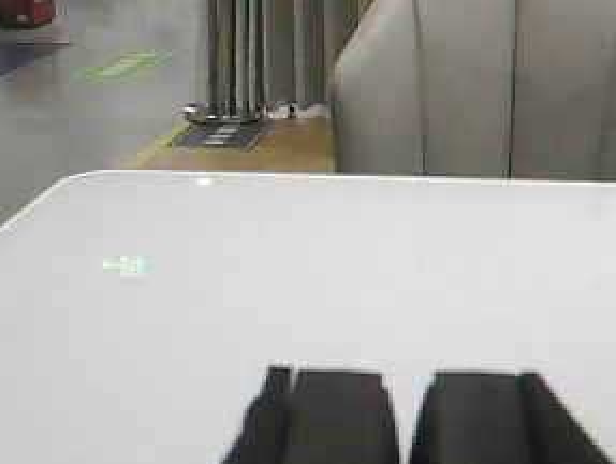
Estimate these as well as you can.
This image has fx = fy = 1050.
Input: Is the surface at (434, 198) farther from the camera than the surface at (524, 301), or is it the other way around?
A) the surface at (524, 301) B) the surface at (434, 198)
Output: B) the surface at (434, 198)
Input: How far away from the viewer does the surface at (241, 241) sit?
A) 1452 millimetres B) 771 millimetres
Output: B) 771 millimetres
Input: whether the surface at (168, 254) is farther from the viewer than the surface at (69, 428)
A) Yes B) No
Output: A) Yes
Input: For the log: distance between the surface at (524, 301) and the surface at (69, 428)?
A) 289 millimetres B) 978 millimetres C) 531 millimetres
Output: A) 289 millimetres
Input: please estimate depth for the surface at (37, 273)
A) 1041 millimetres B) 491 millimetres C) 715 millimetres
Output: C) 715 millimetres
